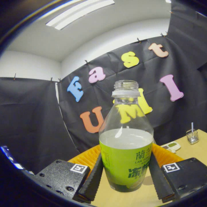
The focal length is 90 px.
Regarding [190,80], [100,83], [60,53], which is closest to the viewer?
[190,80]

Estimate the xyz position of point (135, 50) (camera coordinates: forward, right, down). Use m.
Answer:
(0.945, 0.355, -0.785)

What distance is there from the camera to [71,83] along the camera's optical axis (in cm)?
128.0

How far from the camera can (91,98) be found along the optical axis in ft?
3.678

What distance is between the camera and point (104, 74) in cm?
108.6

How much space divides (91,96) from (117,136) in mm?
1064

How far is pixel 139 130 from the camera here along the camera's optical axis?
8.4 cm

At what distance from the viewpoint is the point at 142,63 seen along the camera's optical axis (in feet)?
2.917

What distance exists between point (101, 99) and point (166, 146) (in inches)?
34.19

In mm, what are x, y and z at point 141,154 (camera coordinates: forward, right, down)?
(75, 35, 61)

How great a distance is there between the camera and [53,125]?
40.96 inches

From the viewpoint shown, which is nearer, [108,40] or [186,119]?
[186,119]

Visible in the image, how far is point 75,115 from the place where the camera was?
3.844 ft

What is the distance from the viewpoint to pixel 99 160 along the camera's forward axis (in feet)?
0.308

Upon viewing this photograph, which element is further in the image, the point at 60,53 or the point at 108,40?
the point at 60,53

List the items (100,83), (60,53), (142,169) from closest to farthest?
(142,169) < (100,83) < (60,53)

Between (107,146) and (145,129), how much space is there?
0.144 feet

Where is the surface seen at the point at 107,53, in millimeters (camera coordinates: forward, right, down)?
(1098, 6, -791)

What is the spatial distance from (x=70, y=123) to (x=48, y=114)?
34.3 cm

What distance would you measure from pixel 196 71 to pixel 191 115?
1.839 feet

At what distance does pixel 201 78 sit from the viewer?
0.501 m

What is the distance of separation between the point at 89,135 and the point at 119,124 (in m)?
1.079

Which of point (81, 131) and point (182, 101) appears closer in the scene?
point (182, 101)
